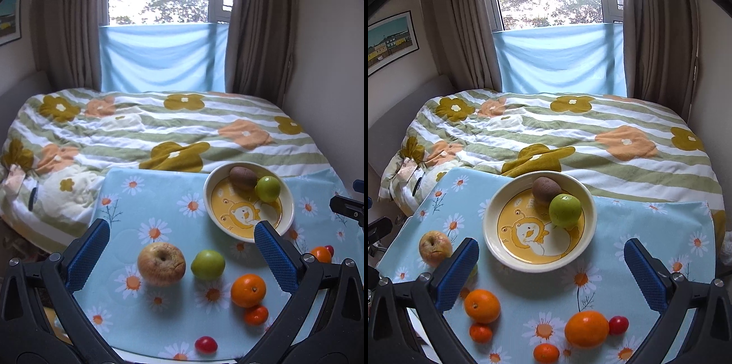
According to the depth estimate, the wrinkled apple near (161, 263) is nine inches from the camera.
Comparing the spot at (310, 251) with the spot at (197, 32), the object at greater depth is the spot at (197, 32).
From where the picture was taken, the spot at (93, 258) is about three inches away.
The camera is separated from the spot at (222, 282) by ten inches.
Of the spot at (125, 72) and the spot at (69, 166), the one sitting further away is the spot at (125, 72).
